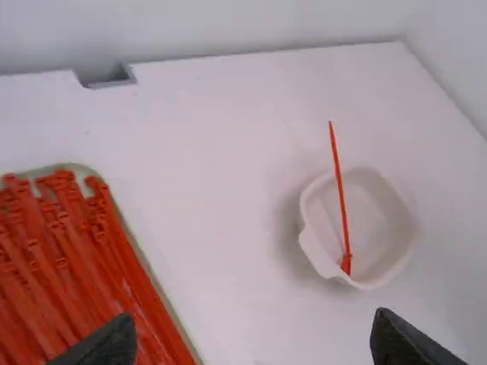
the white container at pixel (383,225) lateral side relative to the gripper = right
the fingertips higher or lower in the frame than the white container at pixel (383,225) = lower
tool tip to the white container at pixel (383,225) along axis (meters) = 0.35
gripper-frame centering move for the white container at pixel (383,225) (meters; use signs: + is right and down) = 0.19, 0.16
